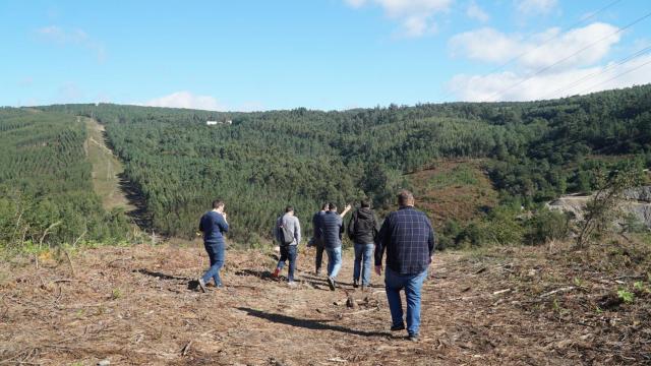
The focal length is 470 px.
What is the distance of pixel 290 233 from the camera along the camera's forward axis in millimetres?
9469

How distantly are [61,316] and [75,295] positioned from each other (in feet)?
3.69

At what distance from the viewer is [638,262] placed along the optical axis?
26.5 ft

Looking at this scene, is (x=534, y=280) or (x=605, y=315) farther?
(x=534, y=280)

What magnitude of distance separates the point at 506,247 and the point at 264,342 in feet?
31.1

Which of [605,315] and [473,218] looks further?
[473,218]

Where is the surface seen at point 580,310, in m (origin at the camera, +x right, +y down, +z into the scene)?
(3.39, 1.70, 6.25)

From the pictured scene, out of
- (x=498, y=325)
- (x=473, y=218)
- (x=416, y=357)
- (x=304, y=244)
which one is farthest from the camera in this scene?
(x=473, y=218)

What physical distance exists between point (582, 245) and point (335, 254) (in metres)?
5.56

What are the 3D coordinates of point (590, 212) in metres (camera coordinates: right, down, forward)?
(8.49, 0.96, 15.04)

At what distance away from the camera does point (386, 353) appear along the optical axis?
5363mm

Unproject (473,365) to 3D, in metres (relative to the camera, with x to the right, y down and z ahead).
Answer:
(1.55, 1.91, 4.91)

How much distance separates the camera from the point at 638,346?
4.91 m

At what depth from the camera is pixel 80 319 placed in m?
6.09

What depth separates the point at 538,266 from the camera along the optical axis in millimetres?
9016

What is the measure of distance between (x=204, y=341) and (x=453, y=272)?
21.5 feet

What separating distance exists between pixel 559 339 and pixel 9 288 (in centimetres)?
783

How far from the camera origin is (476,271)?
10.0 metres

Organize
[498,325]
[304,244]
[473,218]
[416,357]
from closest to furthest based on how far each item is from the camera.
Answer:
[416,357] → [498,325] → [304,244] → [473,218]

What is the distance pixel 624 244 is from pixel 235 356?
8.80m

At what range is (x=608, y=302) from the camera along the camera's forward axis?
20.5ft

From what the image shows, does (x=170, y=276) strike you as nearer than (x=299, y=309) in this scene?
No

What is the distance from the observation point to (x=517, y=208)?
228 feet
